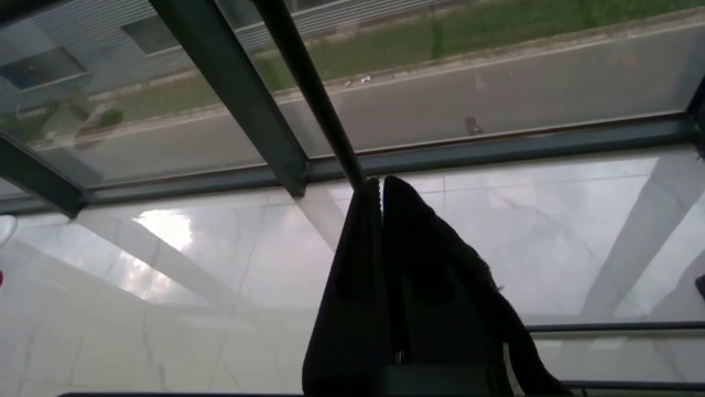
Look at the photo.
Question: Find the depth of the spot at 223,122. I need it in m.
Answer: approximately 1.50 metres

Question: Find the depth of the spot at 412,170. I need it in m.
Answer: approximately 1.50 metres

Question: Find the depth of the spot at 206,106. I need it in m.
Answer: approximately 1.44 metres

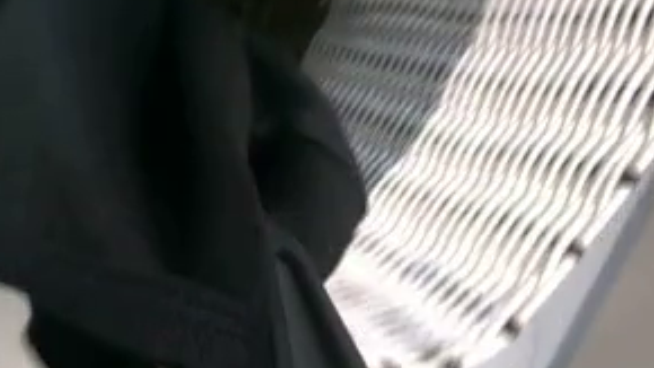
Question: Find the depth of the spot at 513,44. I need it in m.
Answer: approximately 0.47 metres

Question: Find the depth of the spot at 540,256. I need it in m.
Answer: approximately 0.38 metres

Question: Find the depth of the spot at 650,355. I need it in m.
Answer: approximately 1.06 metres

